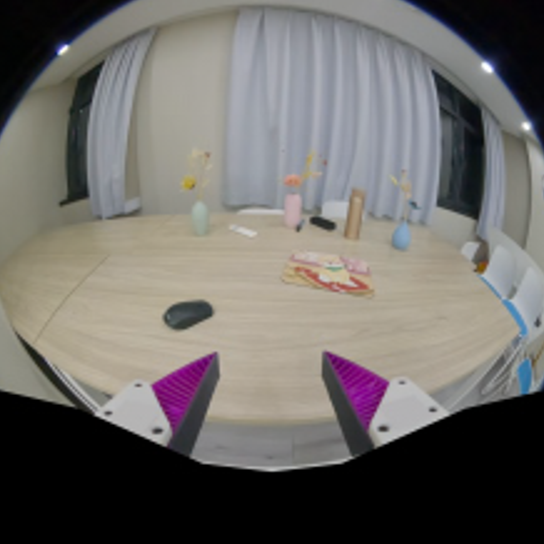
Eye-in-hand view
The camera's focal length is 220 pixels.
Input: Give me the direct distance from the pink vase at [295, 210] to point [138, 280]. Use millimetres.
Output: I get 652 millimetres.
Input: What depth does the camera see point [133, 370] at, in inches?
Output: The depth is 11.8 inches.
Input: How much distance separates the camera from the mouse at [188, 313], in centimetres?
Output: It's about 41.1 centimetres away.
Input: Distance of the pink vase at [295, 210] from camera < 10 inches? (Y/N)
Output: N
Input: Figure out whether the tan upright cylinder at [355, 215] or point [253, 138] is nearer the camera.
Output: the tan upright cylinder at [355, 215]
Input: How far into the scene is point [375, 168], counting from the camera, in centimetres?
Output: Point [375, 168] sits about 132.7 centimetres away.
